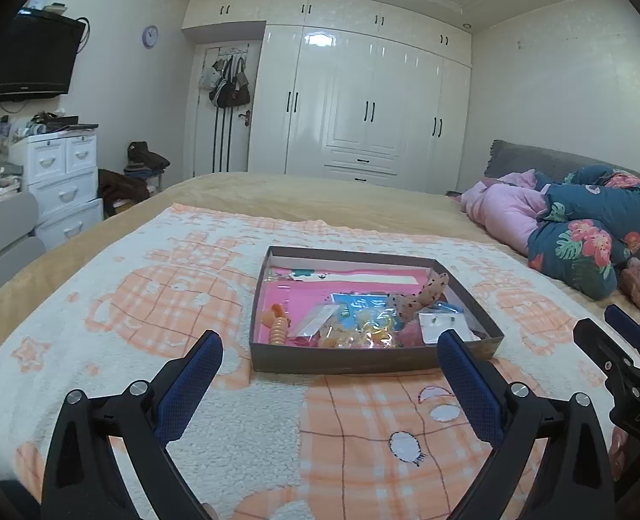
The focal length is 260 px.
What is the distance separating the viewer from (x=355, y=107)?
7.696ft

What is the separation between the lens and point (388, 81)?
7.312 ft

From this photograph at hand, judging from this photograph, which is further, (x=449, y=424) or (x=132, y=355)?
(x=132, y=355)

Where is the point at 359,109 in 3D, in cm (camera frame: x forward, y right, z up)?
(235.4, 38.5, 152.4)

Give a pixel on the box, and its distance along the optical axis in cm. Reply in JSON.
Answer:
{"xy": [371, 357], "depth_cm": 23.7}

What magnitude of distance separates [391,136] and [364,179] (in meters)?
0.550

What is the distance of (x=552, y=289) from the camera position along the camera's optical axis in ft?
1.515

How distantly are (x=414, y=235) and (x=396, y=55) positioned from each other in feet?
8.398

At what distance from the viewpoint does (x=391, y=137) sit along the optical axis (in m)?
2.478

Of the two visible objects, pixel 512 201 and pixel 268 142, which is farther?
pixel 268 142

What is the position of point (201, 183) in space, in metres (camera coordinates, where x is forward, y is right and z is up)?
(1.141, -0.570, 0.366)

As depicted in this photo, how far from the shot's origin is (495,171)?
1.735 m

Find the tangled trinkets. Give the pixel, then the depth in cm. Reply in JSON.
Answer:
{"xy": [367, 331], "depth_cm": 29.1}

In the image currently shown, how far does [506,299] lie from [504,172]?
1.793 m

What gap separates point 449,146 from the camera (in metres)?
2.514

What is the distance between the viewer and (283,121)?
2366 mm

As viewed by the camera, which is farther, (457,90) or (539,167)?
(457,90)

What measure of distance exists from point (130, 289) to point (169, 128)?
2889mm

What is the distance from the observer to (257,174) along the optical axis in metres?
1.554
